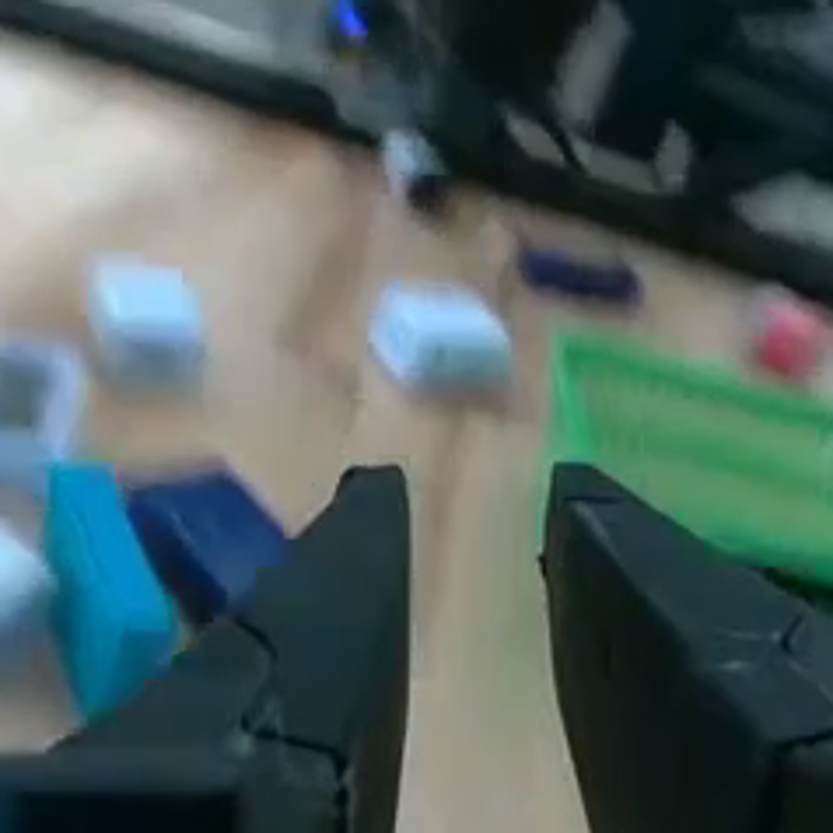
The dark blue block at x=208, y=530: which way does the white cube at x=442, y=348 have to move to get there, right or left? Return JSON. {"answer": "left"}
Does the white cube at x=442, y=348 measure less than 30 mm in width? Return JSON. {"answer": false}
Going by the picture alone, is the white cube at x=442, y=348 up or down from the dark blue block at x=208, y=530? One word. Return JSON. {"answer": "up"}
